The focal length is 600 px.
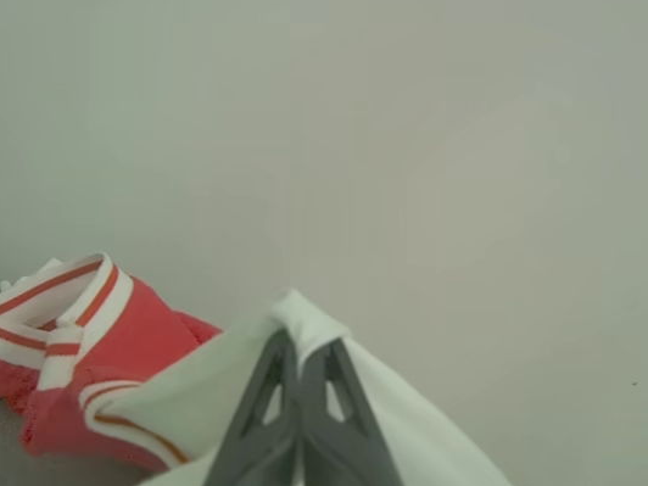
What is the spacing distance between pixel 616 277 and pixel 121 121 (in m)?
0.444

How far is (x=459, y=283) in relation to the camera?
531mm

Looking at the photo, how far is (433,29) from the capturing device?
18.32 inches

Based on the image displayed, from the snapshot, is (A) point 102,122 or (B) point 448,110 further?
(B) point 448,110

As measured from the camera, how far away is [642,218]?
534 millimetres

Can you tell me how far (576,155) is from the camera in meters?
0.516

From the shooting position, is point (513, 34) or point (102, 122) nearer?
point (102, 122)

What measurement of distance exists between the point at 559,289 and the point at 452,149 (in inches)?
6.60

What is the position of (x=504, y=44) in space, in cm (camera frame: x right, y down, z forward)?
(13.8, -14.9, 48.4)

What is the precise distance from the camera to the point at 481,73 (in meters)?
0.487

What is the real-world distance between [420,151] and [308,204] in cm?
9.9

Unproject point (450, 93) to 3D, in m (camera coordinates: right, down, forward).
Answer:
(0.098, -0.114, 0.486)

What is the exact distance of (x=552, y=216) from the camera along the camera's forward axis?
52.6cm

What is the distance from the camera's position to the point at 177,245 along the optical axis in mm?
471

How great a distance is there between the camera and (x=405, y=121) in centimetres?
48.5

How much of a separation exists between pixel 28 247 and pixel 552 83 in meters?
0.429

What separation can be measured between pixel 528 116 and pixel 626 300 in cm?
20.2

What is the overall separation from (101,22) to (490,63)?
28.6 cm

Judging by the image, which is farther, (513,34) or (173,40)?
(513,34)

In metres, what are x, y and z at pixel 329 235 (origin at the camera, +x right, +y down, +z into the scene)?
(0.005, -0.005, 0.501)

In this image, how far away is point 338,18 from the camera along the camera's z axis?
1.456 ft
